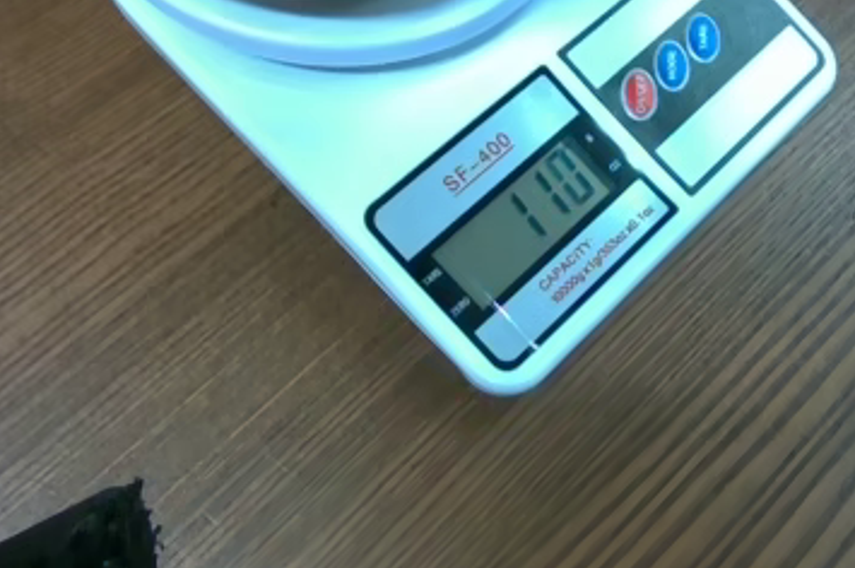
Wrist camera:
Operator: If the wrist turned the camera away from the display @ x=562, y=188, would it be turning left or right?
Robot: left
Operator: After a top-bottom mirror of this image, would the display @ x=562, y=188 sit in the right or left half?
Robot: right
